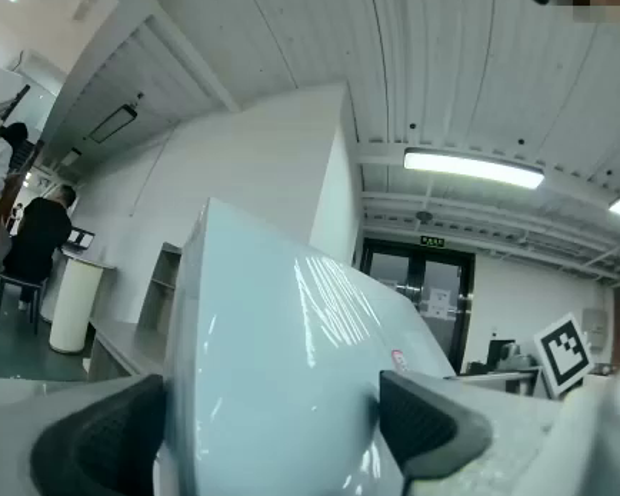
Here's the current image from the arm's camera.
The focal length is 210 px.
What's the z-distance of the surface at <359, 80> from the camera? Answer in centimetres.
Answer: Roughly 156 cm.
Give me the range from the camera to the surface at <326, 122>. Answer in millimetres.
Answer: Roughly 1428 mm.
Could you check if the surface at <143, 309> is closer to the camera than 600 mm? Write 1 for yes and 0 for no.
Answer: 0
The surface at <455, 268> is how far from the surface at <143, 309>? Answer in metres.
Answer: Roughly 4.35 m.
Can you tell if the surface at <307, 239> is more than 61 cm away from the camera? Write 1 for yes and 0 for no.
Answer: 1
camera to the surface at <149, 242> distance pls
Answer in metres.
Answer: Roughly 1.51 m.
